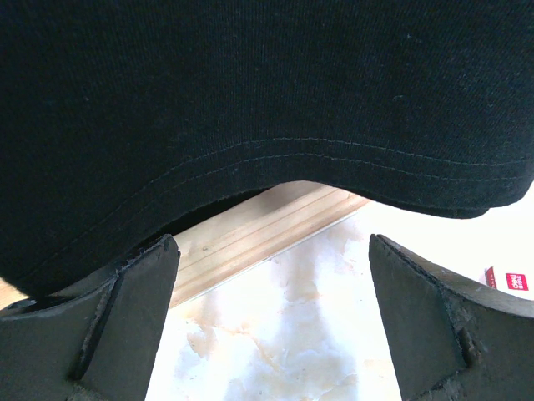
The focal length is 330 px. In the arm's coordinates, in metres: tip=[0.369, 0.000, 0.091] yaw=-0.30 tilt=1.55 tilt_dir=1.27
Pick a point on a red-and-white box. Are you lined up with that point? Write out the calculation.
Red-and-white box: at (514, 283)
Spot straight below the gripper: (289, 306)
Error right in the image ≈ 0.134 m
Error up in the image ≈ 0.004 m
Image right, in the arm's axes = (cos(yaw), sin(yaw)) = (cos(-0.30), sin(-0.30)) = (0.955, -0.296)
Image up, in the arm's axes = (-sin(yaw), cos(yaw)) = (0.296, 0.955)
Move = error right × image right + error up × image up = 0.134 × (0.955, -0.296) + 0.004 × (0.296, 0.955) = (0.129, -0.036) m
New position = tip + move = (0.369, 0.000) + (0.129, -0.036) = (0.498, -0.036) m
Length of the move = √(0.129² + (-0.036)²) = 0.134 m
Lined up (within 0.02 m)? 0.134 ≥ 0.02, so no
